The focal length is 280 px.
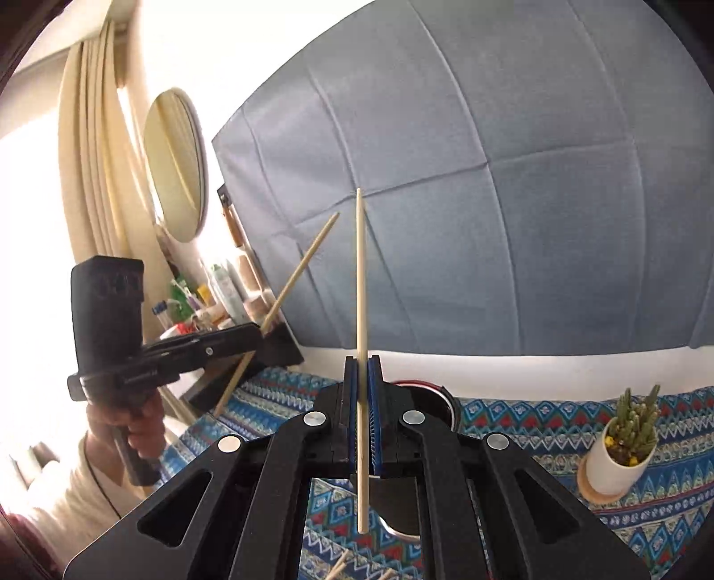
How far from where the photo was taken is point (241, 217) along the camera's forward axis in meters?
0.64

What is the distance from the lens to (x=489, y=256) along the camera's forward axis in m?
0.35

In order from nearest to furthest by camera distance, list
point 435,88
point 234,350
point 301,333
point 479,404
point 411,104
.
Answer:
point 234,350 → point 435,88 → point 411,104 → point 479,404 → point 301,333

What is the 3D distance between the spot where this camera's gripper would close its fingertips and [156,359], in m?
0.13

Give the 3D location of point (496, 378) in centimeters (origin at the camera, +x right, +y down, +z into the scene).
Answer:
(25.1, 14.4, 42.9)

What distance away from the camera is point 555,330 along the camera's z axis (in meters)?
0.33

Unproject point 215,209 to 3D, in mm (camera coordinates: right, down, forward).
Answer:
(-404, -252, 688)

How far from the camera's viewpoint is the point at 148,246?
94.0 centimetres

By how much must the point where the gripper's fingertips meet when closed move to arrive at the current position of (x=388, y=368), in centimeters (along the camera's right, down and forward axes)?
(6.9, 11.7, 44.8)

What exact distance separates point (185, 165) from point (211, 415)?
0.72 meters

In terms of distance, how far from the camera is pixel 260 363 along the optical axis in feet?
2.26

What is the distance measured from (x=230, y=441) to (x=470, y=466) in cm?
7.0

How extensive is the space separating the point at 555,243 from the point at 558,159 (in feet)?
0.36

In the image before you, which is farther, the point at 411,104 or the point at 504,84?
the point at 411,104

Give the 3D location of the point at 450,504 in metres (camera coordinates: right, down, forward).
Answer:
(0.021, 0.047, 0.046)

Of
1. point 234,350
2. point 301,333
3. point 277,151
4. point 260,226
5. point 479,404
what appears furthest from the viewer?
point 301,333

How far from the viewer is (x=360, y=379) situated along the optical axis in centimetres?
11.3

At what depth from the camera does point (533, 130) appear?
0.756 feet

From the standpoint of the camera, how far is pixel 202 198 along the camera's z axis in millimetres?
687

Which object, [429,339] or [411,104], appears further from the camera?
[429,339]

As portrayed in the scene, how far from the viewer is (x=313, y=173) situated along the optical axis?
447 mm

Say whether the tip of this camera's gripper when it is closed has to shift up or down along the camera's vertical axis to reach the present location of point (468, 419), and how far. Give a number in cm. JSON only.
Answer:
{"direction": "down", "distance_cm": 13.7}

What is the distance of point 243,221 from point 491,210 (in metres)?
0.57

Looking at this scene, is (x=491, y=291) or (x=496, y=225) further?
(x=491, y=291)

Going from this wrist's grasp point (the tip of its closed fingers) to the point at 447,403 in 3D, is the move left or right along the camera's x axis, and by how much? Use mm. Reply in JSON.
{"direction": "right", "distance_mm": 72}

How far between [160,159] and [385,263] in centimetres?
97.0

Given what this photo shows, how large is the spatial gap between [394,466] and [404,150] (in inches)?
14.84
